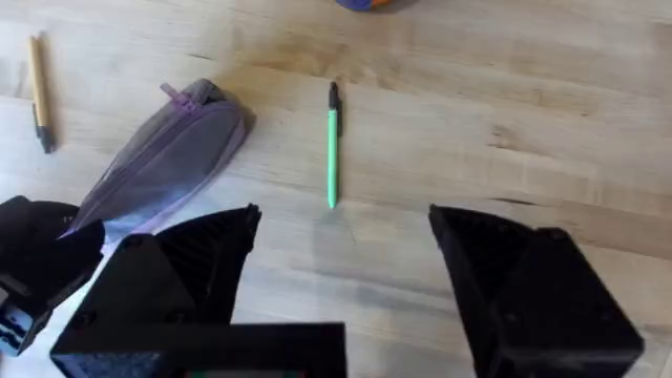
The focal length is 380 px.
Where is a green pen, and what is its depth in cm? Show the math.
Location: (333, 148)
Edge pixels: (333, 207), (335, 82)
Apparent span = sqrt((335 - 333)^2 + (207 - 82)^2) = 125 px
Actual span: about 14.7 cm
Depth = focal length * actual span / apparent span = 380 * 14.7 / 125 = 44.7 cm
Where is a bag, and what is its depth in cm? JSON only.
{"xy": [169, 158], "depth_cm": 36.5}
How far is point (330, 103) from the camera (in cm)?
44.9
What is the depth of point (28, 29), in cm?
47.2
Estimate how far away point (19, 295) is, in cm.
27.2
